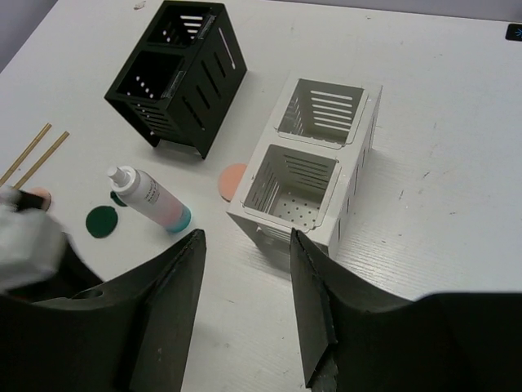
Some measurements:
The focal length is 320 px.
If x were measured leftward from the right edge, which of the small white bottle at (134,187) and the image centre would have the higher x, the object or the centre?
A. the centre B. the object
B
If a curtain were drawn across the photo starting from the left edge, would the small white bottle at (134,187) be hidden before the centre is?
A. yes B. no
A
